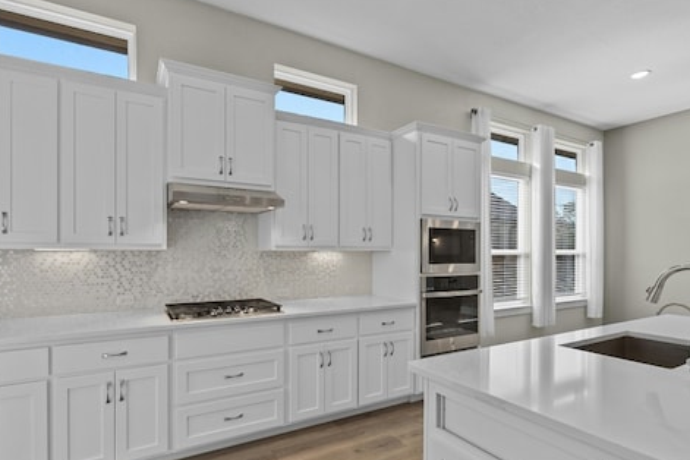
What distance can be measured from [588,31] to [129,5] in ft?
12.6

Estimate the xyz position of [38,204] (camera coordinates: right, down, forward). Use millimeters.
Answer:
(-1831, -147, 2203)

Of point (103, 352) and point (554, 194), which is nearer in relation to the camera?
point (103, 352)

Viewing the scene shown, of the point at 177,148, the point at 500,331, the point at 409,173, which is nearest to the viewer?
the point at 177,148

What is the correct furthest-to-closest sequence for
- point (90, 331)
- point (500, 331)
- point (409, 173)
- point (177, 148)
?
point (500, 331)
point (409, 173)
point (177, 148)
point (90, 331)

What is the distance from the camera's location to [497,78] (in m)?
4.65

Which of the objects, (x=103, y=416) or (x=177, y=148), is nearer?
(x=103, y=416)

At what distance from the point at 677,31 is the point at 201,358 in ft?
15.8

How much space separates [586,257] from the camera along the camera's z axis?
6025 mm

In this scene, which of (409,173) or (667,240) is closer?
(409,173)

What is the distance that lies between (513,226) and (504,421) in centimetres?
446

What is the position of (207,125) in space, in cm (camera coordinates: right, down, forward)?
(-99, -73, 275)

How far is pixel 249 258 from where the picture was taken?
3.26 metres

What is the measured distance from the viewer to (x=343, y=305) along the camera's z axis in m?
3.25

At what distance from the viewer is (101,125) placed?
2422 millimetres

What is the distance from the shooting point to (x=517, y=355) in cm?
159

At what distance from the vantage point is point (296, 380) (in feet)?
9.20

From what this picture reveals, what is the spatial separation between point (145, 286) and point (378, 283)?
2.16 meters

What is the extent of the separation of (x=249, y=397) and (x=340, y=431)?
0.80 meters

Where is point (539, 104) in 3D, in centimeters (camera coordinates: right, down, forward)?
(251, -160, 541)

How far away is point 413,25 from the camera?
11.7ft

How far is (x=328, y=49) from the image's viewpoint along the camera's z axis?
383 centimetres

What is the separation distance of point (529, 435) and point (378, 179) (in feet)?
9.29
